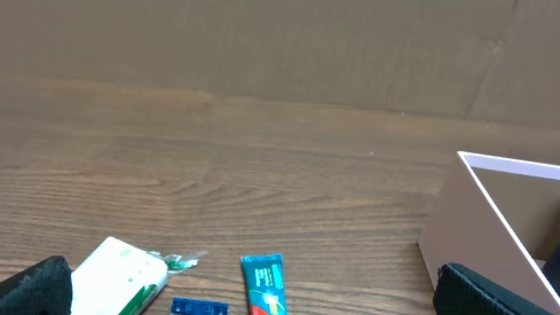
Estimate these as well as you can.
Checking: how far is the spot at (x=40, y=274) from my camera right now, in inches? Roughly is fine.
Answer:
3 in
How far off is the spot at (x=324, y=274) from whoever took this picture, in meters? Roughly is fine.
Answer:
0.32 m
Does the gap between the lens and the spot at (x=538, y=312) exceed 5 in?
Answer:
no
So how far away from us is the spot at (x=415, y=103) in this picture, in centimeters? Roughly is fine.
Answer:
64 cm
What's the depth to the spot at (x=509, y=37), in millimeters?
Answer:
581 mm
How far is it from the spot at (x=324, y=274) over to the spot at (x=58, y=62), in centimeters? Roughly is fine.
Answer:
52 cm
